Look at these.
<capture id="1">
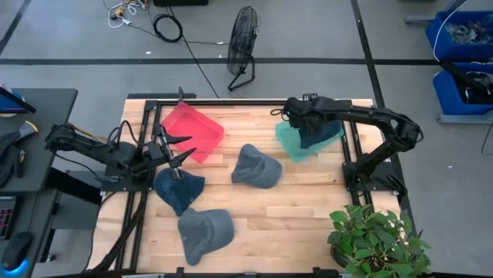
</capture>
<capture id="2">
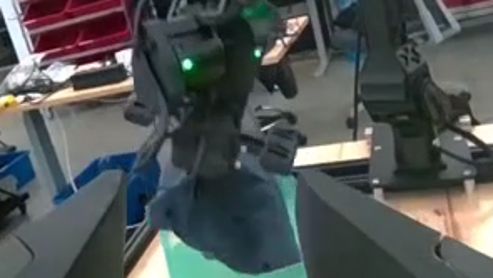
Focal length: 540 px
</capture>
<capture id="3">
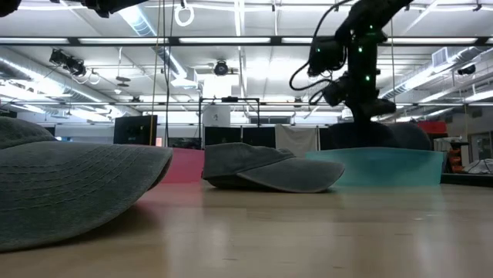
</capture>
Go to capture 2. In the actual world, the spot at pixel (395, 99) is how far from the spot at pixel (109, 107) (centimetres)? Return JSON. {"estimate_cm": 406.1}
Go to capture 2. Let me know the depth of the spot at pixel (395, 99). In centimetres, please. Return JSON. {"estimate_cm": 69.6}
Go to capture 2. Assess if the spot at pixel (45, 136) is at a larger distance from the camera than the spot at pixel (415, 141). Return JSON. {"estimate": true}
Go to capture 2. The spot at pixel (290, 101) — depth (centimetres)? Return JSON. {"estimate_cm": 360.1}
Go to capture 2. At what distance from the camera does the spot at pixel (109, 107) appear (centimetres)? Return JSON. {"estimate_cm": 451.7}
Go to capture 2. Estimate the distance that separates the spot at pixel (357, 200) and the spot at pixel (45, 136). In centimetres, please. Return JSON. {"estimate_cm": 307.9}
